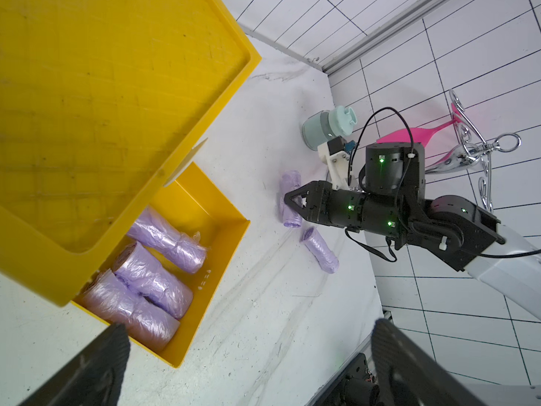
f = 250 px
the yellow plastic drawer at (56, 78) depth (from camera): 4.0 in
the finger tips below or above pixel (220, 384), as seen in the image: above
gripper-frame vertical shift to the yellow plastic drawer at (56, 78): 3.1 in up
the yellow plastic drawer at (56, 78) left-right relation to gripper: left
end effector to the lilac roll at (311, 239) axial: 13.6 in
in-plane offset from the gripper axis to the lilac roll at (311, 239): 5.5 in right, 9.0 in down
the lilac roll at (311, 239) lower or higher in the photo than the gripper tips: higher
